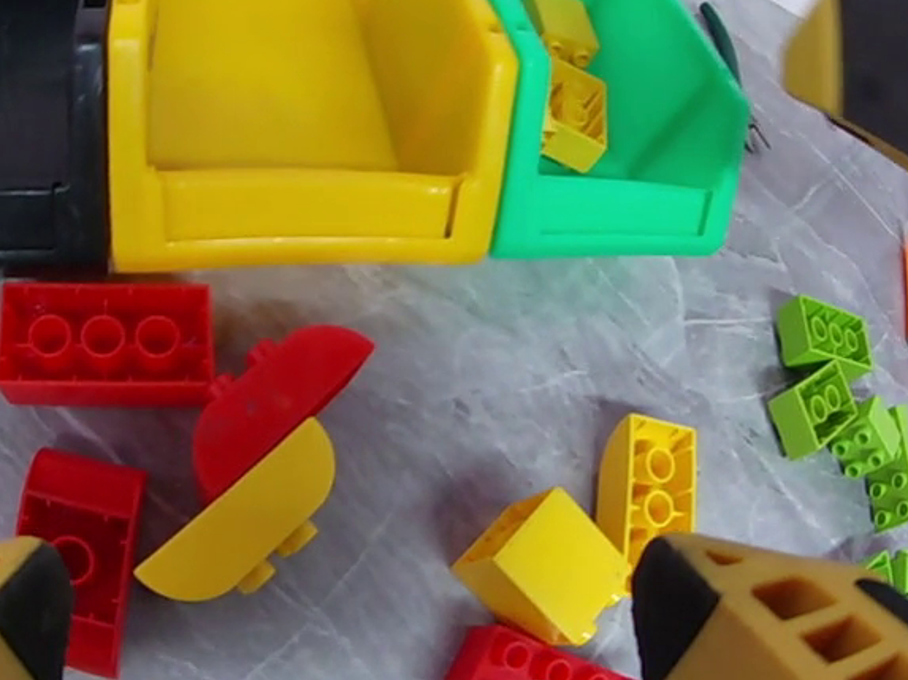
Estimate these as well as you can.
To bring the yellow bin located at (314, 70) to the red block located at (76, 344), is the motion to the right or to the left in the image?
left
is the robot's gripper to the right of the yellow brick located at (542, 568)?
No.
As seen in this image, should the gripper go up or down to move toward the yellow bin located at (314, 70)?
up
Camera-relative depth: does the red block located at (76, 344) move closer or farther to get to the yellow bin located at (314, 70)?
farther
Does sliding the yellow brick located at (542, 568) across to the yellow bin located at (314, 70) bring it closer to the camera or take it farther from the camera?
farther
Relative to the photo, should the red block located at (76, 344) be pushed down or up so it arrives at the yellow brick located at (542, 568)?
down
